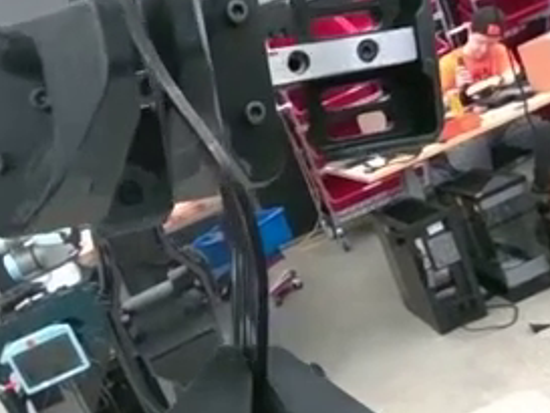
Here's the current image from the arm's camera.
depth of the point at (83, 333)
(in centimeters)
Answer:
Around 267.8 cm.
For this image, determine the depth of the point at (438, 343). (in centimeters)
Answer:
About 294.2 cm.
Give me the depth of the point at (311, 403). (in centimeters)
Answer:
I'd say 8.1 cm.
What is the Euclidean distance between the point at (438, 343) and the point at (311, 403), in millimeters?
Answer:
It comes to 3003 mm.
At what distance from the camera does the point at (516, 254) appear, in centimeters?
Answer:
It's roughly 309.4 cm from the lens.
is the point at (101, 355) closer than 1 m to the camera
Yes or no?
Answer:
no
